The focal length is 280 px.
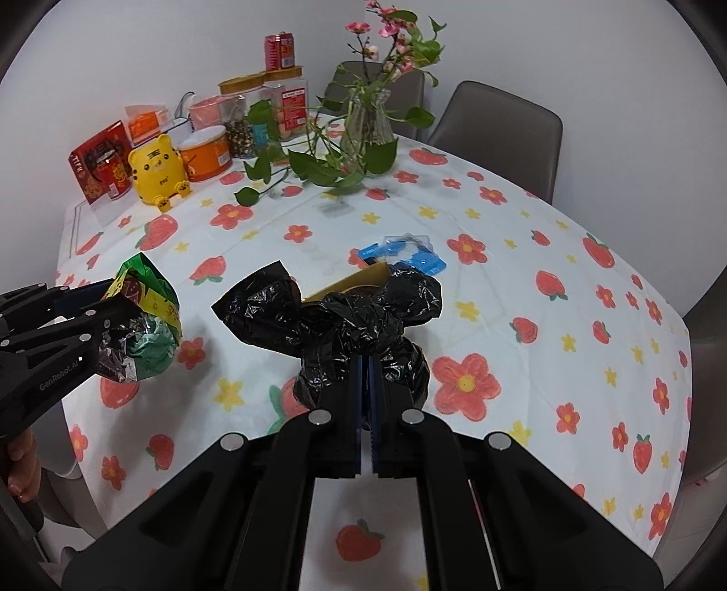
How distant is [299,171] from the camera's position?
0.418 m

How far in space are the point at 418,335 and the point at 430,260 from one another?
0.102 meters

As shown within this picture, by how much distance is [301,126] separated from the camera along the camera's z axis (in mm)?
548

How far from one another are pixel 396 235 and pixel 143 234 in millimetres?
405

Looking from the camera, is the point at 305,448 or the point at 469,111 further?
the point at 469,111

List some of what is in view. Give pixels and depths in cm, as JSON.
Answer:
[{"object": "black plastic bag", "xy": [345, 318], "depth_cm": 13.6}]

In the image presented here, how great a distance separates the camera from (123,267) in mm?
135

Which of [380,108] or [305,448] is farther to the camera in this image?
[380,108]

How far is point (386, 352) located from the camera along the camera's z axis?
134 millimetres

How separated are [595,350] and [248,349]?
1.284 feet

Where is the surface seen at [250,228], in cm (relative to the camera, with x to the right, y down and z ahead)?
(-15.3, -8.7, 35.1)

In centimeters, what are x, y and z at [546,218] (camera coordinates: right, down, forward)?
(32.4, -12.9, 40.4)

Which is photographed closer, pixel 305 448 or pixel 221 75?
pixel 305 448

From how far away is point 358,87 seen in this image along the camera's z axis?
0.347m

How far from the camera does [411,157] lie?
50.0 cm

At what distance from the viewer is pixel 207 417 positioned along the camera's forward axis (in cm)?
20.0

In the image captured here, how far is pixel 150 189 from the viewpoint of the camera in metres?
0.370

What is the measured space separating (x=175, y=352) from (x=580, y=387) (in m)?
0.428
